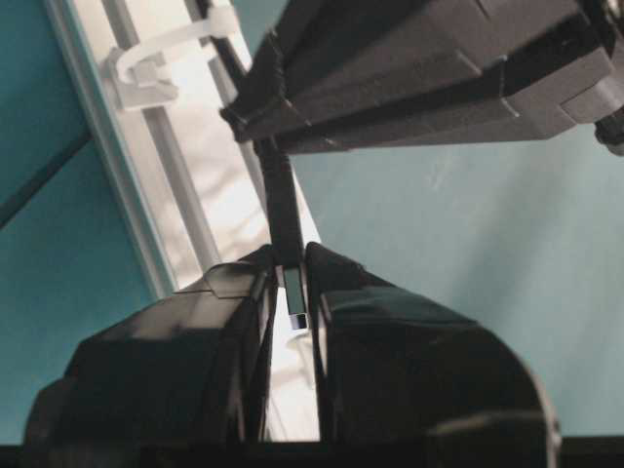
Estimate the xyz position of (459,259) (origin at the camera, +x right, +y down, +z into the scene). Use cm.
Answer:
(7.6, 1.4, 29.6)

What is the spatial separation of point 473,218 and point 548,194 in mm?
58

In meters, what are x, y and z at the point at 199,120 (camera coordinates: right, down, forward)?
(-0.036, -0.038, 0.218)

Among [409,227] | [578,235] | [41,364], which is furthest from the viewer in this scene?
[578,235]

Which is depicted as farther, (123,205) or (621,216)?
(621,216)

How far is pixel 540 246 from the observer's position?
12.71 inches

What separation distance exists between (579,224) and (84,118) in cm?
26.1

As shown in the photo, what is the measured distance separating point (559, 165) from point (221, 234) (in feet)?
0.712

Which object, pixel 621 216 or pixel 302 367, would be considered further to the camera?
pixel 621 216

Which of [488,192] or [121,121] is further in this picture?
[488,192]

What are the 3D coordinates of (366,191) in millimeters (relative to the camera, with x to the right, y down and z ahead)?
(29, -17, 280)

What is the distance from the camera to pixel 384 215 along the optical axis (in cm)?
28.1

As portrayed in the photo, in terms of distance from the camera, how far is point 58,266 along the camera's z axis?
0.213 meters

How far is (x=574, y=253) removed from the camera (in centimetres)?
33.3

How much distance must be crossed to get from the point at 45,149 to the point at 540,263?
241 millimetres

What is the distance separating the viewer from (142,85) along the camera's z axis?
0.669 feet

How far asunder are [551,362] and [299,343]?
0.520 feet

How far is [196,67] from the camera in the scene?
22.1 cm

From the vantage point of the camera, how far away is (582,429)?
1.014 feet

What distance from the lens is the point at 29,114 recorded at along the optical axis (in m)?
0.220

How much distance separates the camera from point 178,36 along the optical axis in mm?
170

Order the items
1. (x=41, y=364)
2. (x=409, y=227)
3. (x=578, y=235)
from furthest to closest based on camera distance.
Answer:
(x=578, y=235), (x=409, y=227), (x=41, y=364)

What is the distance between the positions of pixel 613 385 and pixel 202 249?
24.2 cm
